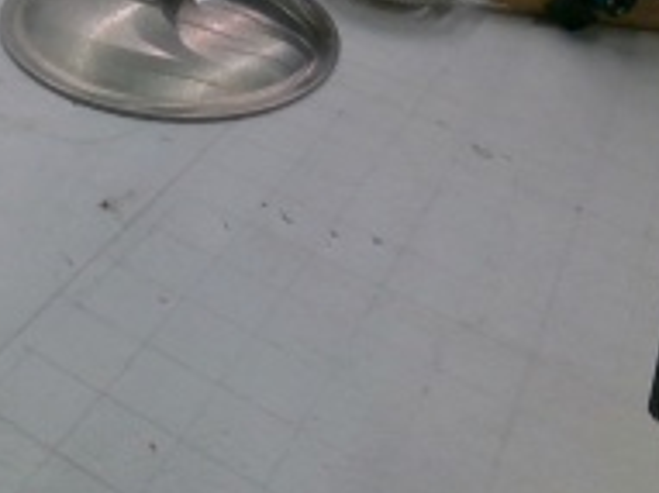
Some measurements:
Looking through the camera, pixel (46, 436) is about 17.5 cm away.
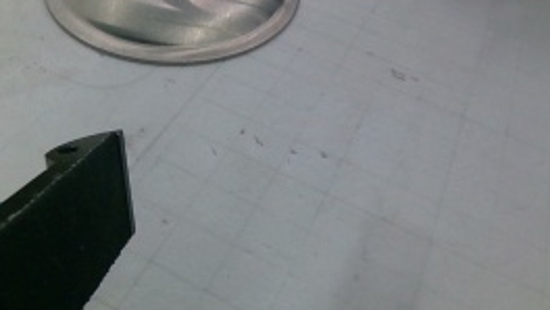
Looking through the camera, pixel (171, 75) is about 22.9 cm away.
